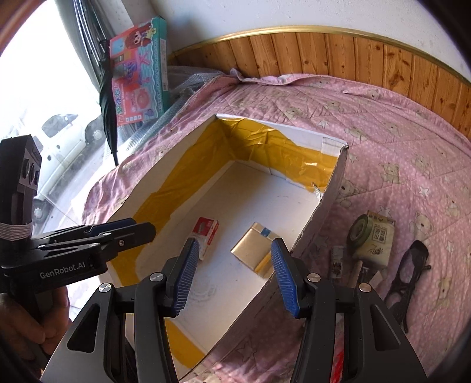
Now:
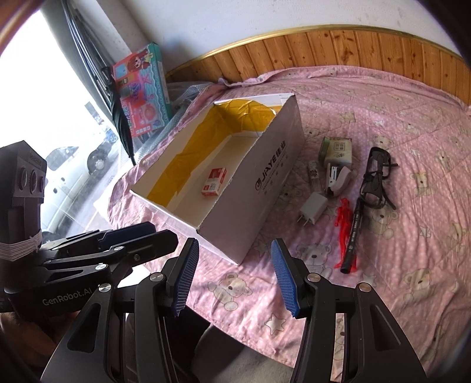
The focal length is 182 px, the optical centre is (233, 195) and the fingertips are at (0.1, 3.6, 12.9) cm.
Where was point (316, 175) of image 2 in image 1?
[339, 273]
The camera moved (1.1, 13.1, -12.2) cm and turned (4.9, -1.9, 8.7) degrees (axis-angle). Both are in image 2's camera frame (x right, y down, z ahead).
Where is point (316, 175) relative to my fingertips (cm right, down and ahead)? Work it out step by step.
Match in image 1: (339, 273)
Lens distortion: too large to triangulate
Estimated depth ≈ 30.1 cm
Right of the camera ≈ 15.0 cm
Down from the camera ≈ -3.5 cm
Offset = (right, down, depth) - fingertips = (15.0, -3.5, 30.1) - (0.1, 3.6, 12.9) = (14.9, -7.1, 17.2) cm
Would the fingertips close on that exact spot? no
